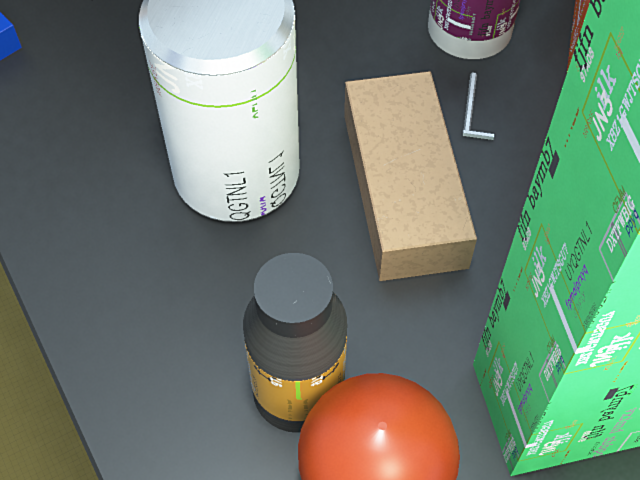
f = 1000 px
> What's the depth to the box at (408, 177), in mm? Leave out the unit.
488
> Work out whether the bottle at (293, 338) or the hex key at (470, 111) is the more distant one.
hex key
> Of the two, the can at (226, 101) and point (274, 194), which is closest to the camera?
can at (226, 101)
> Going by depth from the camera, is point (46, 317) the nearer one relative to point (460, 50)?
Yes
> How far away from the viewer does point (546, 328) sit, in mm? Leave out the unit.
353
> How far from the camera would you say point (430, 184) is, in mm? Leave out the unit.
486
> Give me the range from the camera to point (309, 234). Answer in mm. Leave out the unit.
507
